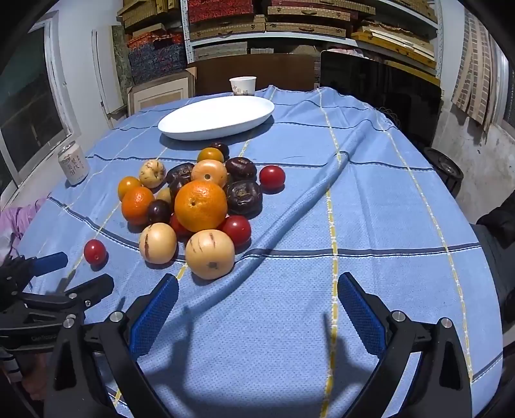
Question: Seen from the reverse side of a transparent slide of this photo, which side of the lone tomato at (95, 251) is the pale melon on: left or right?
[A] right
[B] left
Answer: [B]

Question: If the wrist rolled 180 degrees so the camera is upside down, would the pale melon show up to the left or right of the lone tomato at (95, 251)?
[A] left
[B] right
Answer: [A]

